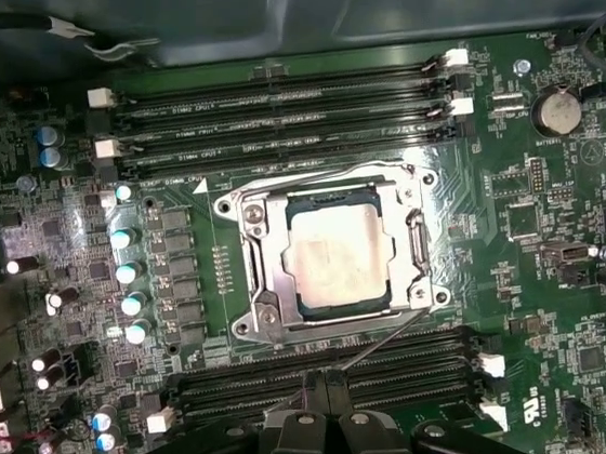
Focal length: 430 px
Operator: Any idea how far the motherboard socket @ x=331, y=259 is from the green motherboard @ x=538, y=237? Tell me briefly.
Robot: ~10.5 centimeters
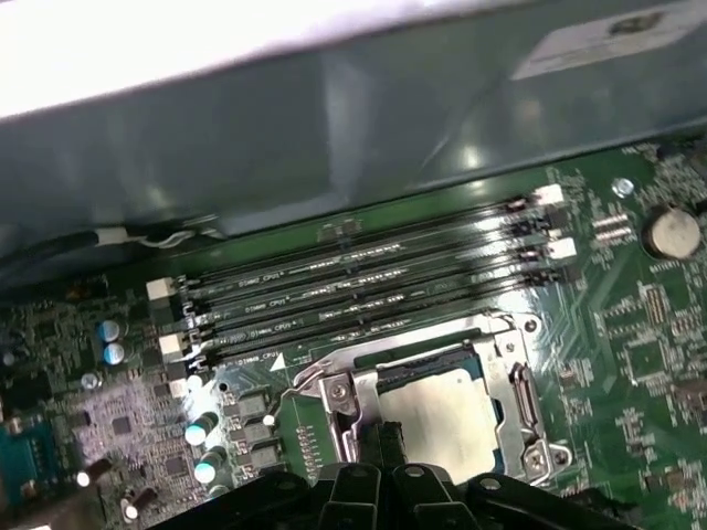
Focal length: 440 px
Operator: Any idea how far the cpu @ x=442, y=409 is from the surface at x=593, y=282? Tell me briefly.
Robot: ~8.3 centimeters
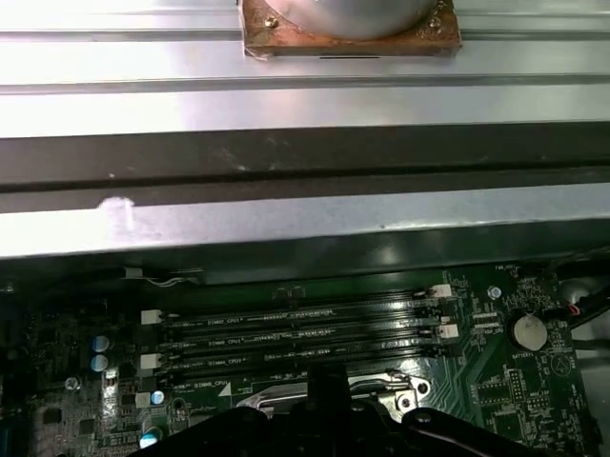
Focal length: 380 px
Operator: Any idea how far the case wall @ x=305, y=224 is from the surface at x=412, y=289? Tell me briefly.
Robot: ~16.8 centimeters
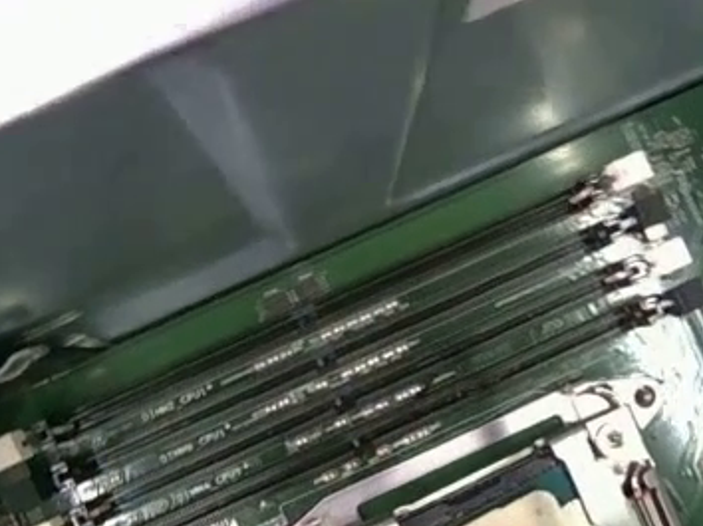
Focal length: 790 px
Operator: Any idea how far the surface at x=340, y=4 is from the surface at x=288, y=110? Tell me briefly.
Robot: ~2.3 centimeters
